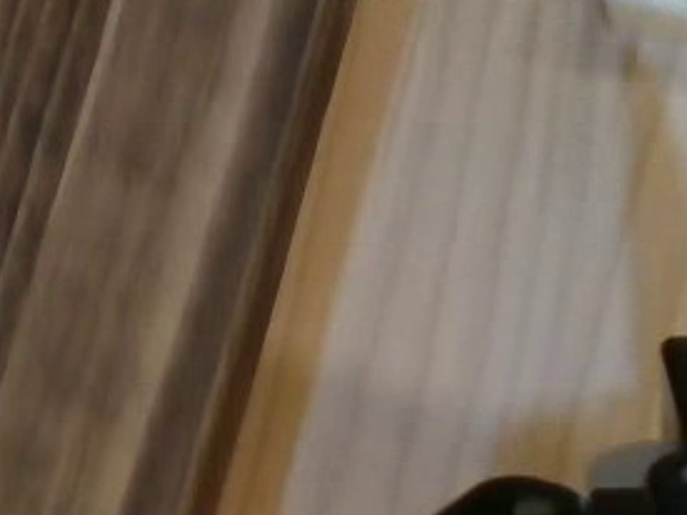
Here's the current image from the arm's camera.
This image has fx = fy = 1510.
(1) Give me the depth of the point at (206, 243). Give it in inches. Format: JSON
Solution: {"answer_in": 12.8}
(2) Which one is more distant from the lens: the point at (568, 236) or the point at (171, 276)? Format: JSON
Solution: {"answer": "point at (568, 236)"}
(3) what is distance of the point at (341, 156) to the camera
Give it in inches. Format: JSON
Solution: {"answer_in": 17.2}
